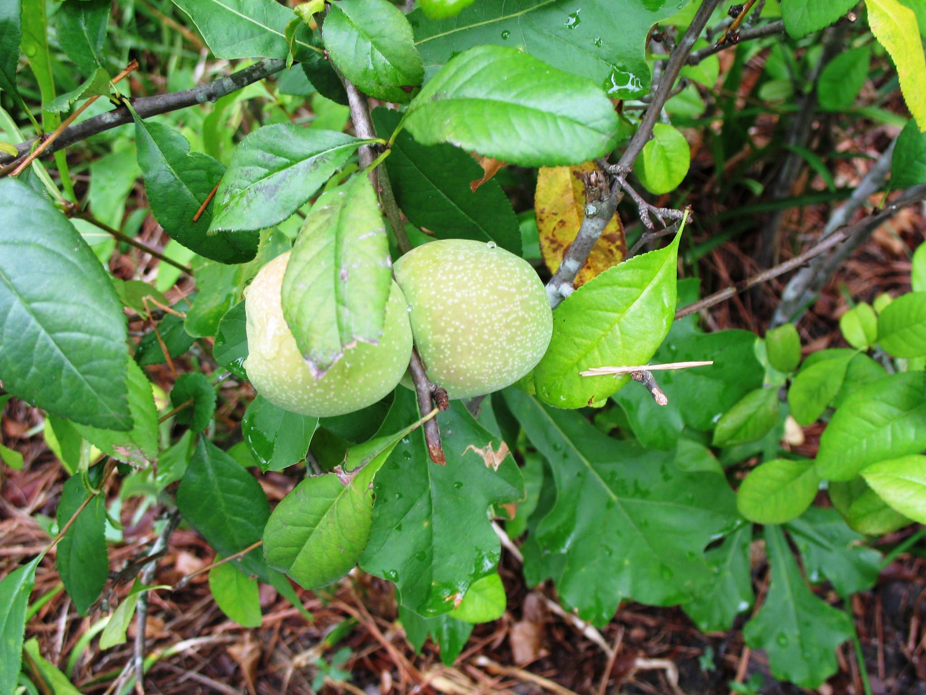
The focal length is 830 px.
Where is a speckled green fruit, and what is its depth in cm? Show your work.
Location: (291, 367)
Edges: (248, 334), (400, 378)
Size in the image = √((400 − 248)² + (378 − 334)²) = 158 px
True size ≈ 3.7 cm
Depth = focal length × true size / size in the image = 830 × 3.7 / 158 = 19.4 cm
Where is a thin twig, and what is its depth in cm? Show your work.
Location: (68, 121)
Edges: (10, 175), (136, 60)
Size in the image = √((136 − 10)² + (175 − 60)²) = 171 px
True size ≈ 4.5 cm
Depth = focal length × true size / size in the image = 830 × 4.5 / 171 = 21.8 cm
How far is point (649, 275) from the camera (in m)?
0.214
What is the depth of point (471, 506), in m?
0.254
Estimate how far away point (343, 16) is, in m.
0.208
